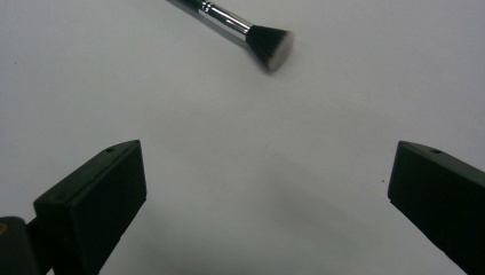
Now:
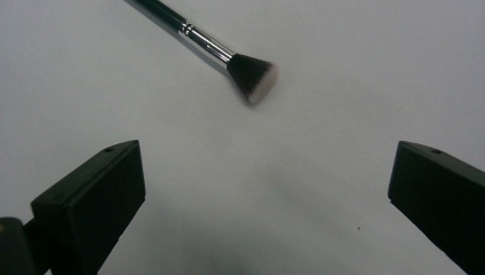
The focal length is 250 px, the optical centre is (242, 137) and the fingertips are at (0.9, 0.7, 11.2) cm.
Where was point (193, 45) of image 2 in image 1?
[213, 21]
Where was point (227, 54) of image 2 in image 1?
[245, 26]
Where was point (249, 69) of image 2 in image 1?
[268, 36]
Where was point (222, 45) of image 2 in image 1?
[240, 18]
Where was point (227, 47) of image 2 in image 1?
[244, 21]
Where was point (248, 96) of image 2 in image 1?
[268, 62]
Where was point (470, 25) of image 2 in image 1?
out of view
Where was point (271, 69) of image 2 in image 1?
[289, 35]
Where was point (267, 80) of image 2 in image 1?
[285, 44]
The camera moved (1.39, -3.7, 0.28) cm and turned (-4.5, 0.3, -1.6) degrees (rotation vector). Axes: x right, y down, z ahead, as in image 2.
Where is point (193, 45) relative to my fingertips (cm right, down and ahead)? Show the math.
In image 1: (213, 21)
Lens distortion: small
Without the rotation = (213, 21) rotated by (4.5, -0.3, 1.6) degrees = (214, -5)
Shift in y = -5 - 45 = -50 px
Pixels from centre = -5 - 137 = -142 px
Depth = (focal length * move down - pixels from centre * move ahead) / shift = (250 * (-3.7) - (-142) * 0.28) / (-50) = (-925 - (-39.76)) / (-50) = -885.24 / (-50) = 17.7 cm
Right of the camera = (x - centre x) * depth / focal length = (193 - 242) * 17.7 / 250 = -3.5 cm
Down from the camera = (y - centre y) * depth / focal length = (45 - 137) * 17.7 / 250 = -6.5 cm
Offset = (right, down, depth) - fingertips = (-3.5, -6.5, 17.7) - (0.9, 0.7, 11.2) = (-4.4, -7.2, 6.5) cm
Between the fingers? no
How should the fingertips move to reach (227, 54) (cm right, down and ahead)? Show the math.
In image 1: (245, 26)
Lens distortion: small
Without the rotation = (245, 26) rotated by (4.5, -0.3, 1.6) degrees = (247, 2)
Shift in y = 2 - 54 = -52 px
Pixels from centre = 2 - 137 = -135 px
Depth = (focal length * move down - pixels from centre * move ahead) / shift = (250 * (-3.7) - (-135) * 0.28) / (-52) = (-925 - (-37.8)) / (-52) = -887.2 / (-52) = 17.1 cm
Right of the camera = (x - centre x) * depth / focal length = (227 - 242) * 17.1 / 250 = -1.0 cm
Down from the camera = (y - centre y) * depth / focal length = (54 - 137) * 17.1 / 250 = -5.7 cm
Offset = (right, down, depth) - fingertips = (-1.0, -5.7, 17.1) - (0.9, 0.7, 11.2) = (-1.9, -6.4, 5.9) cm
Between the fingers? no
